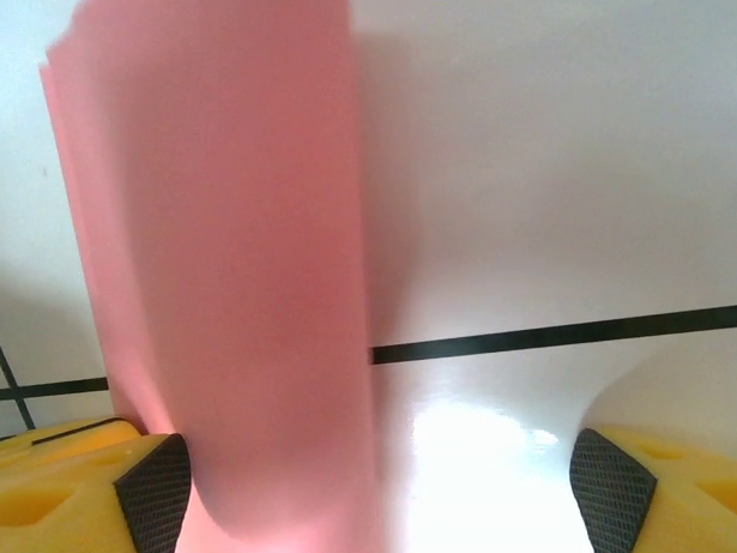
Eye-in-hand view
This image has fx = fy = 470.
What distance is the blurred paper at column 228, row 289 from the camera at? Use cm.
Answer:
11.0
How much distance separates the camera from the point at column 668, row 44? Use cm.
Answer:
7.2
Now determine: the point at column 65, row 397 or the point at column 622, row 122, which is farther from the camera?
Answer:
point at column 65, row 397
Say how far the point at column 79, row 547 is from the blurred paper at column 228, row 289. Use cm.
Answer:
5.8
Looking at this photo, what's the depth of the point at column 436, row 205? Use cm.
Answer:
9.0
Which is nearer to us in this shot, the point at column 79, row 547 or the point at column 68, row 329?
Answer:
point at column 79, row 547
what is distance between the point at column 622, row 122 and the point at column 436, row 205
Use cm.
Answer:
3.4
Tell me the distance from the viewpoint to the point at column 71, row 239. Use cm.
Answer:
12.0
